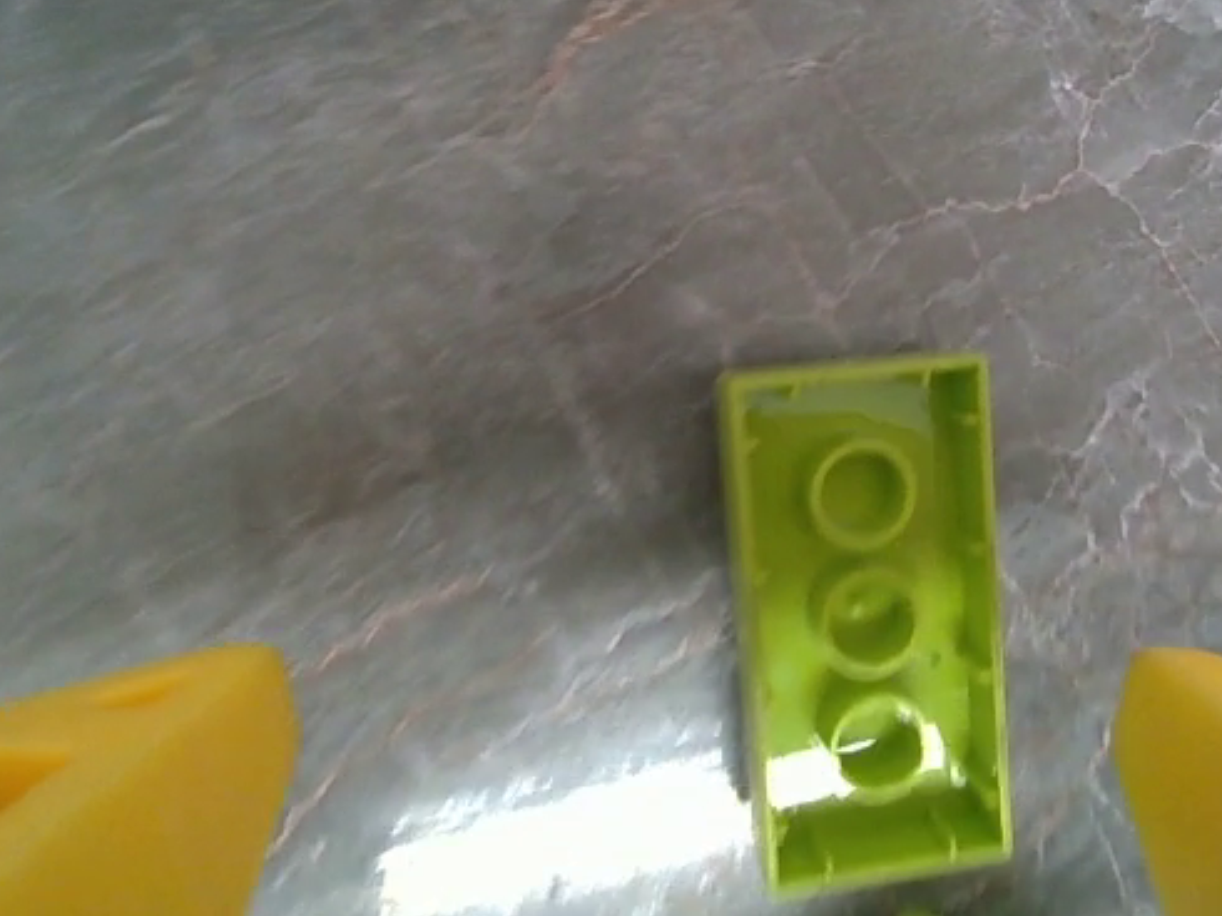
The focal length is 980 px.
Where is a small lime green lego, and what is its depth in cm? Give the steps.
Location: (859, 496)
Edge pixels: (850, 364), (893, 880)
Apparent span = √((893 − 850)² + (880 − 364)²) = 518 px
True span ≈ 6.4 cm
Distance = focal length × true span / apparent span = 980 × 6.4 / 518 = 12.1 cm
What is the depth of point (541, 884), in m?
0.129
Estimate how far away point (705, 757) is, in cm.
13.1
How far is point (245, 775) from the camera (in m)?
0.085
